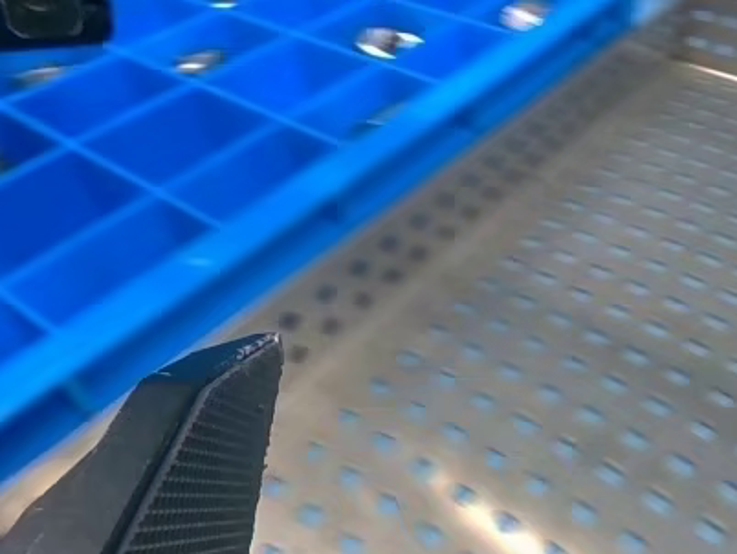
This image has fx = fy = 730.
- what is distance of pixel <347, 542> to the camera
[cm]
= 21.2
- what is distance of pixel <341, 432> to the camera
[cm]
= 24.0
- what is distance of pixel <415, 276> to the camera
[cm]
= 28.8
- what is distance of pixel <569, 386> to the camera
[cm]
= 25.0
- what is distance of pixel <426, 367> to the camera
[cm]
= 25.7
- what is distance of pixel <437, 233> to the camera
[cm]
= 29.6
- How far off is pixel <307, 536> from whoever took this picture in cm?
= 21.4
